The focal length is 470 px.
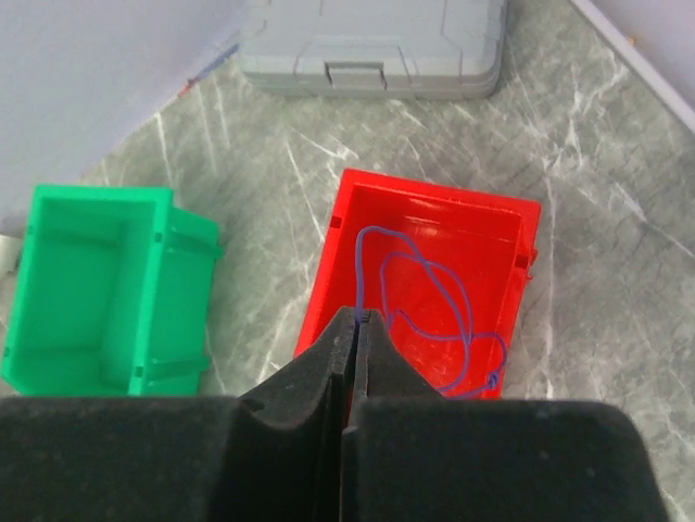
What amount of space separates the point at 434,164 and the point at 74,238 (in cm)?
29.1

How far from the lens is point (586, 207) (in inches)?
12.59

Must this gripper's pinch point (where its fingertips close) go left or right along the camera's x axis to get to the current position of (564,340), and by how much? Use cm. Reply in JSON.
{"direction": "right", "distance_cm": 14.4}

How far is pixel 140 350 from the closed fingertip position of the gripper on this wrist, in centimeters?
22.1

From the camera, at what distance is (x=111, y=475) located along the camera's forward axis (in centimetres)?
3.1

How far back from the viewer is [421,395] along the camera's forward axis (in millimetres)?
80

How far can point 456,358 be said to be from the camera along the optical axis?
1.079ft

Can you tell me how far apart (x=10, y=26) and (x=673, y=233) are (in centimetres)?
47.0

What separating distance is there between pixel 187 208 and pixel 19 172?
0.159m

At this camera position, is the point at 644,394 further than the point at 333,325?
Yes

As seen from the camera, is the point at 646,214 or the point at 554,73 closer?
the point at 646,214

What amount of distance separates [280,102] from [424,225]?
0.551 feet

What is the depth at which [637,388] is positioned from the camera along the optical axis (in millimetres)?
295

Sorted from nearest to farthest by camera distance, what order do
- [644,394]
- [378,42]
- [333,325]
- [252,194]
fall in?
[333,325] → [644,394] → [378,42] → [252,194]

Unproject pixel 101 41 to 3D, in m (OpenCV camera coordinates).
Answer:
(-0.189, -0.168, 0.371)

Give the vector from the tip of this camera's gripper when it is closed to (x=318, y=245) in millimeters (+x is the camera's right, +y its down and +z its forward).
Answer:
(-26, -30, 226)

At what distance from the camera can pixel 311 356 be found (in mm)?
101

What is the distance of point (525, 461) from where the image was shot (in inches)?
1.17

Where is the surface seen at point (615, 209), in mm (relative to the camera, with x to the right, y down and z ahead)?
(186, -36, 314)

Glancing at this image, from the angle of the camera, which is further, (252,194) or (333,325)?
(252,194)

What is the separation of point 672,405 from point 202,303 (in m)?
0.343

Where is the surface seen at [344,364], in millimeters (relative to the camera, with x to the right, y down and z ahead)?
(0, 21, 96)

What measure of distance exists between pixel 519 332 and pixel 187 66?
1.185ft

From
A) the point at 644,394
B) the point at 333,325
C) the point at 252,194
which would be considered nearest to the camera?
the point at 333,325

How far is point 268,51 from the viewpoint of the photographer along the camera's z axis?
35.8cm

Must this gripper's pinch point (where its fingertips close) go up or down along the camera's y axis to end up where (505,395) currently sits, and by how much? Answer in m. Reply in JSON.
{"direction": "down", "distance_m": 0.075}

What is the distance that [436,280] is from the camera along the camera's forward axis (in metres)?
0.339
